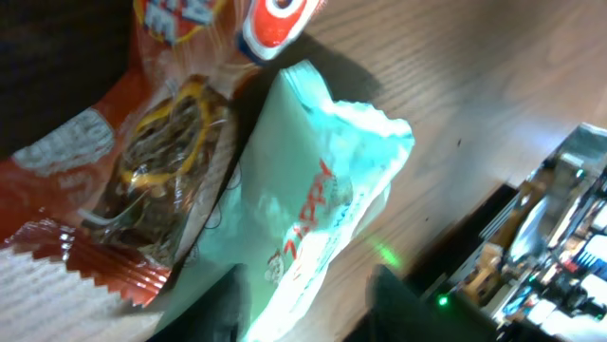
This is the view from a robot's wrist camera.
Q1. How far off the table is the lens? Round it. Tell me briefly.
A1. It's 4 inches up.

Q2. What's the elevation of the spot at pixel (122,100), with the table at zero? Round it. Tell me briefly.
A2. Its height is 0 inches.

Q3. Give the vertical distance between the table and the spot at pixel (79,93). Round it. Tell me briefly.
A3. It's 0 inches up.

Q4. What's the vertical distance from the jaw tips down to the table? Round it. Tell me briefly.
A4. The drop is 2 inches.

